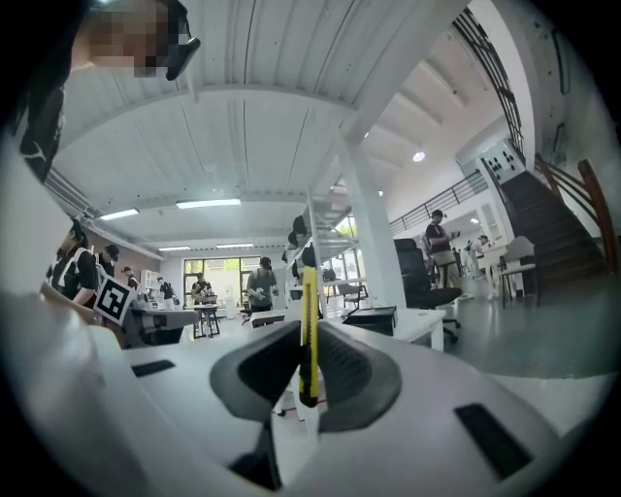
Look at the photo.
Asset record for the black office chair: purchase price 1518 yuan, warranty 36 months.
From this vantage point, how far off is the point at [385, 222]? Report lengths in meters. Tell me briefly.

Looks like 1.29 m.

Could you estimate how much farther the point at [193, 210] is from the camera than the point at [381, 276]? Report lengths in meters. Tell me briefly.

1.64 m, approximately.

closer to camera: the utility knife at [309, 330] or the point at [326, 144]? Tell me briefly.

The utility knife at [309, 330] is nearer the lens.

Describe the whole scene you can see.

I see a large, white-walled indoor workspace with desks, chairs and several people standing around. A staircase with a railing rises on the right, and a square black-and-white marker is visible on the left. My gripper's dark jaws are in the foreground.

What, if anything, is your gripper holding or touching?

My gripper is holding a yellow and black utility knife upright between its jaws.

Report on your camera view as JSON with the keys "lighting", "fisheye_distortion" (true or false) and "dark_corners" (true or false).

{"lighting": "bright indoor light from ceiling lamps and windows", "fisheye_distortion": true, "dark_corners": true}

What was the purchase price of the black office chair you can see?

The black office chair's purchase price was 1518 yuan.

